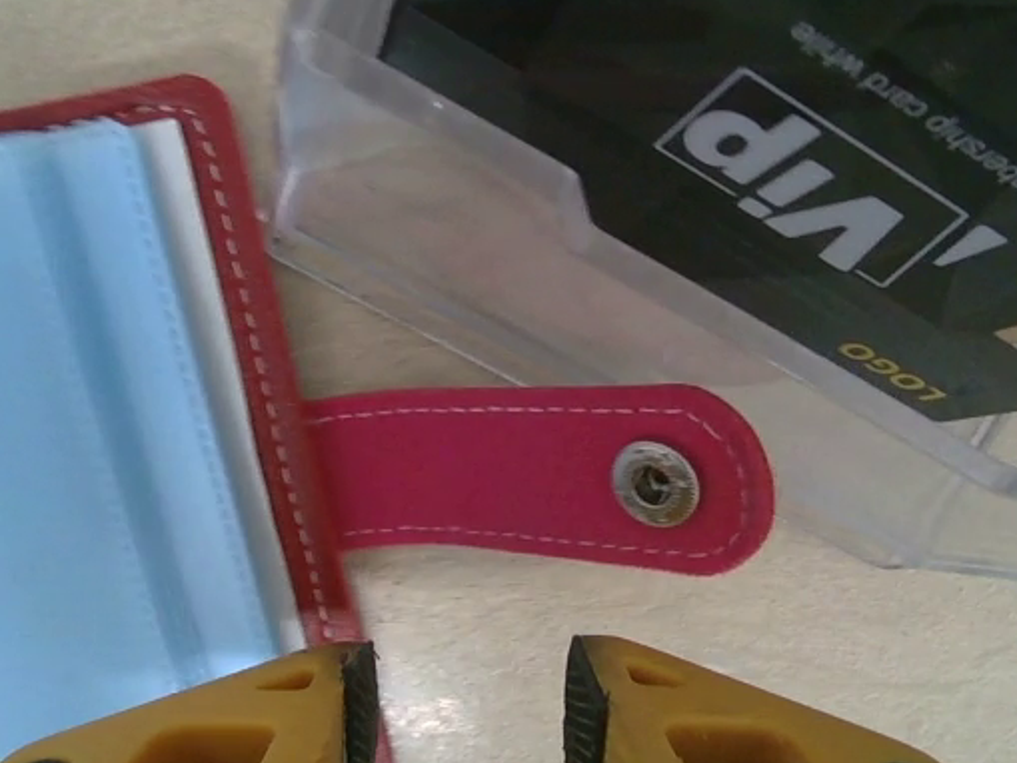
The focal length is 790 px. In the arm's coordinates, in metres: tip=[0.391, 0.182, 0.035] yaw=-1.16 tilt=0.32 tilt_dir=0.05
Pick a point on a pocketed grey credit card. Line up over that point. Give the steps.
Pocketed grey credit card: at (842, 118)
Going straight down, the gripper lands at: (456, 602)
Error right in the picture ≈ 0.029 m
Error up in the picture ≈ 0.061 m
Picture right, in the arm's axes = (cos(yaw), sin(yaw)) = (cos(-1.16), sin(-1.16)) = (0.399, -0.917)
Picture up, in the arm's axes = (-sin(yaw), cos(yaw)) = (0.917, 0.399)
Move = error right × picture right + error up × picture up = 0.029 × (0.399, -0.917) + 0.061 × (0.917, 0.399) = (0.068, -0.002) m
New position = tip + move = (0.391, 0.182) + (0.068, -0.002) = (0.459, 0.180) m
Length of the move = √(0.068² + (-0.002)²) = 0.068 m
Lined up before moving (within 0.02 m)? 0.068 ≥ 0.02, so no
